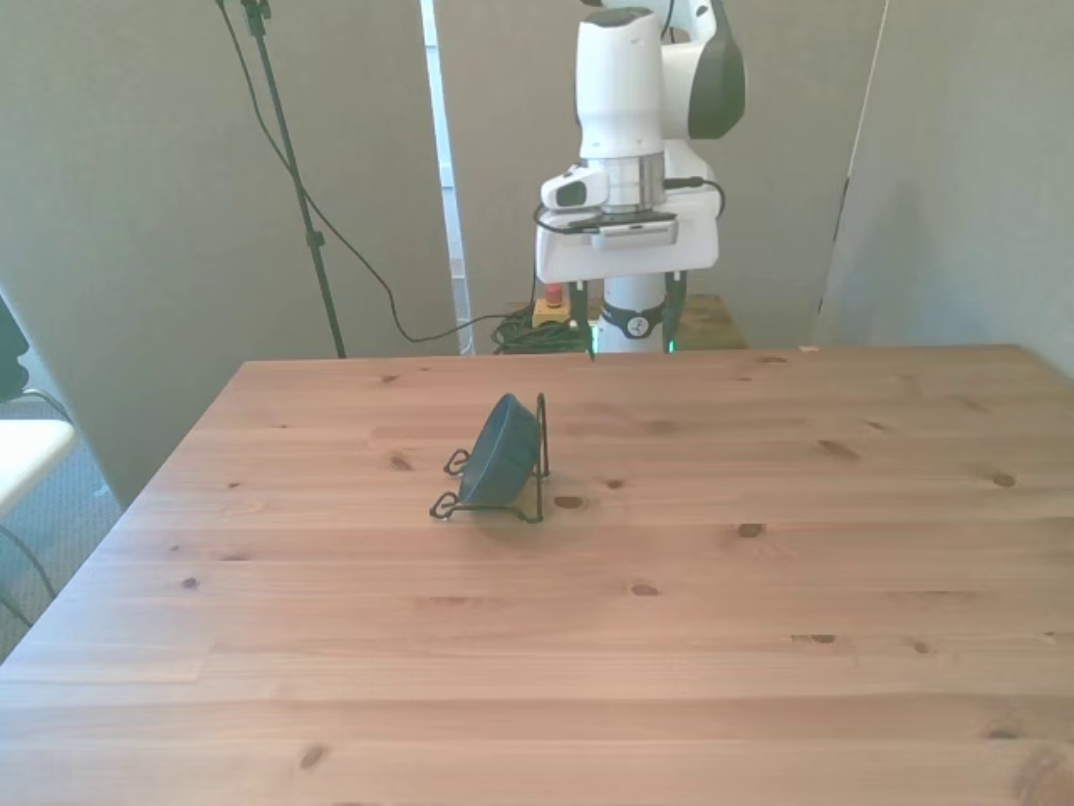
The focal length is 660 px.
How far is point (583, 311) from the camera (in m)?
0.733
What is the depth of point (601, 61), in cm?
60.5
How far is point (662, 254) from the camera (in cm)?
70.2
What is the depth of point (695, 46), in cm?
67.4
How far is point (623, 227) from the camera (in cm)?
69.1
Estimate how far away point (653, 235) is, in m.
0.693
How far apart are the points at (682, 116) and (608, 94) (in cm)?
11.5
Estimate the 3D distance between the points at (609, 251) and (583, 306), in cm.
6.8
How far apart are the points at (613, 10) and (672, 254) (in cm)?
23.6
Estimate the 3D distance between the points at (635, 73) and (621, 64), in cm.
1.5
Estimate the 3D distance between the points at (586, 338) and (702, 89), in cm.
28.0
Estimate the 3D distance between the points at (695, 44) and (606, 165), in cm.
17.0
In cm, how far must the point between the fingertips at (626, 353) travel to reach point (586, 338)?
5.5
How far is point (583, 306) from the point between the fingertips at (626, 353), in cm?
8.2
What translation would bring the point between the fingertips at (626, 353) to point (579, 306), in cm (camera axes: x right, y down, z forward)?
-5.7, -4.9, -3.8
